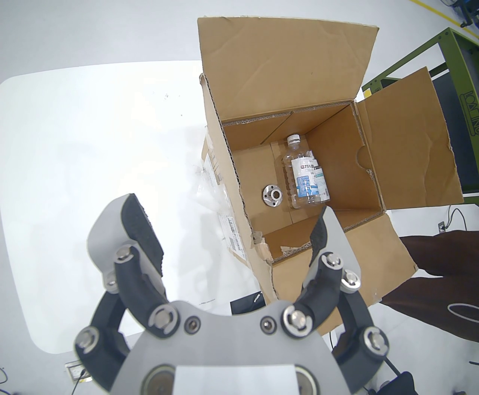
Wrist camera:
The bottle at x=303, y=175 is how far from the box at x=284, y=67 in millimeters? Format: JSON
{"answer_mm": 229}
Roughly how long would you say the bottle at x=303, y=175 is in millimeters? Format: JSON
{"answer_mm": 180}
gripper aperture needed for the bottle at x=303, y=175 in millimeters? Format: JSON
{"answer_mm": 63}
